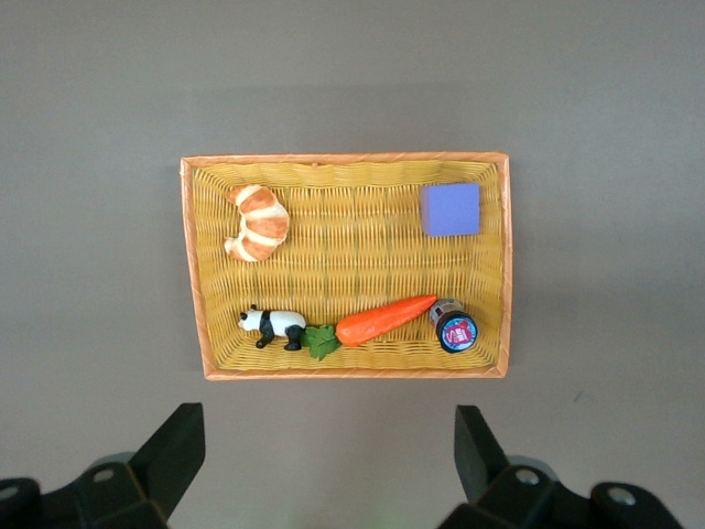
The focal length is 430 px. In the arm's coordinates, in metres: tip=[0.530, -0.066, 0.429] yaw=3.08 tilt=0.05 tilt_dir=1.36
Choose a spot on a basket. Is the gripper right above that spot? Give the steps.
Basket: at (356, 254)
Spot straight below the gripper: (351, 272)
Error right in the image ≈ 0.007 m
Error up in the image ≈ 0.026 m
Image right, in the arm's axes = (cos(yaw), sin(yaw)) = (cos(3.08), sin(3.08)) = (-0.998, 0.062)
Image up, in the arm's axes = (-sin(yaw), cos(yaw)) = (-0.062, -0.998)
Move = error right × image right + error up × image up = 0.007 × (-0.998, 0.062) + 0.026 × (-0.062, -0.998) = (-0.009, -0.026) m
Goal = tip + move = (0.530, -0.066) + (-0.009, -0.026) = (0.521, -0.092) m
Length of the move = √((-0.009)² + (-0.026)²) = 0.028 m
Lined up (within 0.02 m)? 0.028 ≥ 0.02, so no
